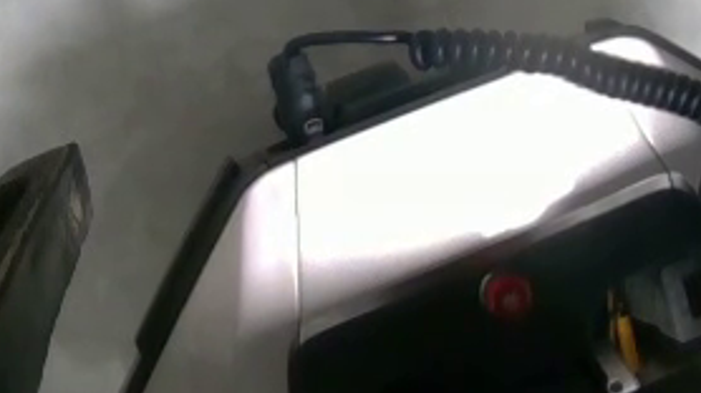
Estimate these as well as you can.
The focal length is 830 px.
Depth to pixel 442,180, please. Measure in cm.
45.8 centimeters
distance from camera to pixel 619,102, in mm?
465 millimeters
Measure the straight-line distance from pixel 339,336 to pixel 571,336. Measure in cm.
15.3 centimeters
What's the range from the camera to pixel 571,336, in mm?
516 millimeters
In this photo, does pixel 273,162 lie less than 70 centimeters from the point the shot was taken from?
yes
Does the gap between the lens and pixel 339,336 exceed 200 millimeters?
yes
